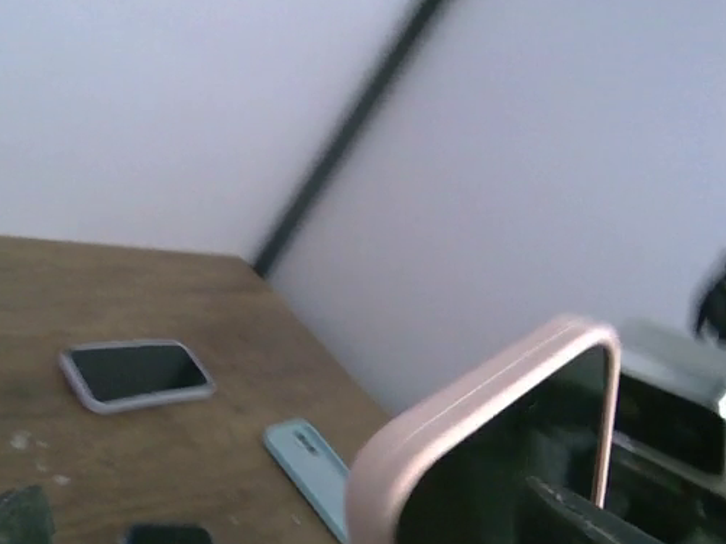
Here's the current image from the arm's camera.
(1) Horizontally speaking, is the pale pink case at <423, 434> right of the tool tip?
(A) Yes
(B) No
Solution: (A)
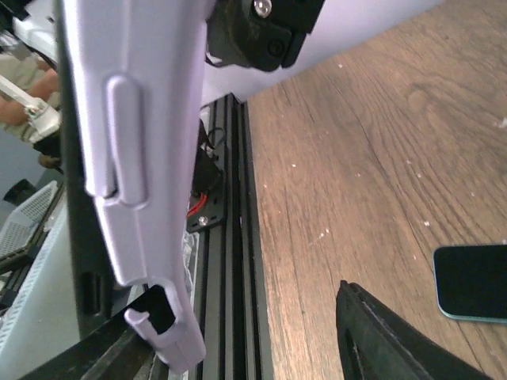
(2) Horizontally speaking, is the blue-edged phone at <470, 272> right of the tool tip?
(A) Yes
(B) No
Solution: (A)
